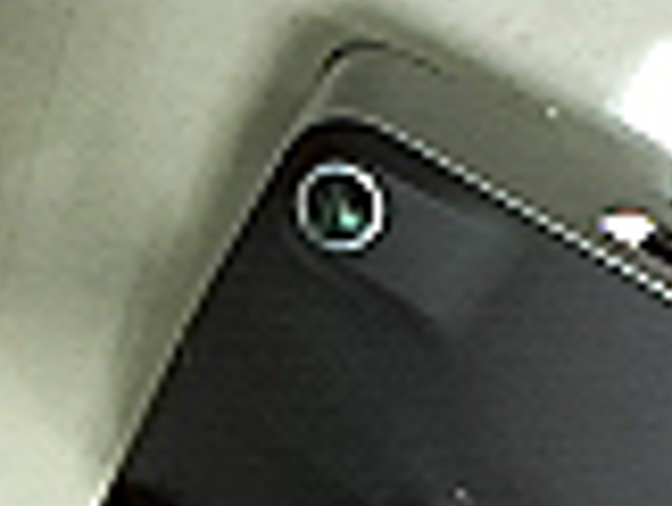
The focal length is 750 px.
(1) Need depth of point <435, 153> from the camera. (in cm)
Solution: I'd estimate 41.5 cm.
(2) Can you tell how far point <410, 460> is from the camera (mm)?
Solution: 480 mm from the camera.
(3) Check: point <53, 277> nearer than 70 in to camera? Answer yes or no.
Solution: yes
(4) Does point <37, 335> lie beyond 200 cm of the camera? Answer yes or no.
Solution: no
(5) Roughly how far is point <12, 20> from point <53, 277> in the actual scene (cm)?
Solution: It comes to 29.4 cm.
